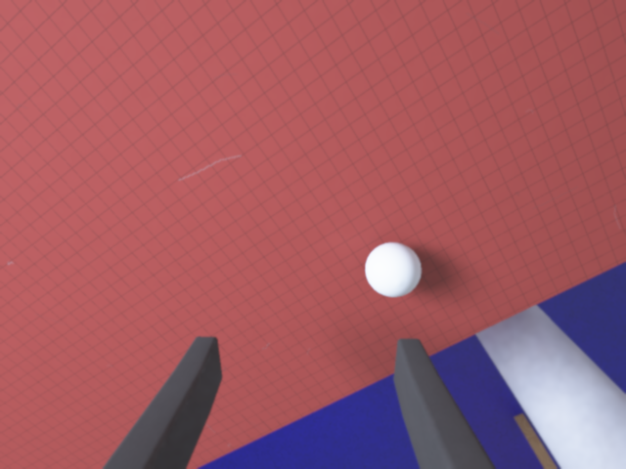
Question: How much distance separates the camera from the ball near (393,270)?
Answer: Its depth is about 163 millimeters.

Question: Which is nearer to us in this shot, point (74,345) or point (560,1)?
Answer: Point (560,1) is closer to the camera.

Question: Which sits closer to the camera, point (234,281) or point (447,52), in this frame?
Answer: Point (447,52).

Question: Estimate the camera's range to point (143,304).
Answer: 201 millimeters or so.

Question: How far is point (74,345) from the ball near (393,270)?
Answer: Straight line: 190 millimeters.

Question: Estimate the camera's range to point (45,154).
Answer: Point (45,154) sits about 169 millimeters away.

